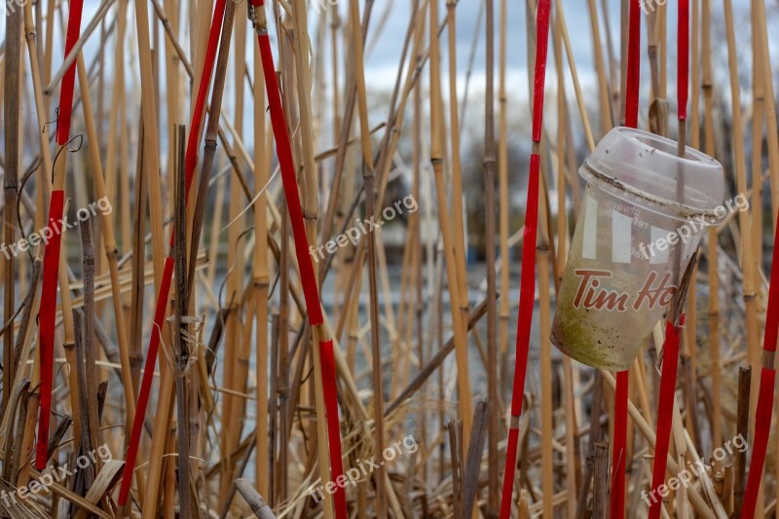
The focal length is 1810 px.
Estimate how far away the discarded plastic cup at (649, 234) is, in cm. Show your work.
Edge pixels: (676, 142), (569, 356)
Actual size ≈ 15.7 cm
Size in the image = √((676 − 569)² + (356 − 142)²) = 239 px
Depth = focal length × actual size ÷ size in the image = 1810 × 15.7 ÷ 239 = 118.9 cm
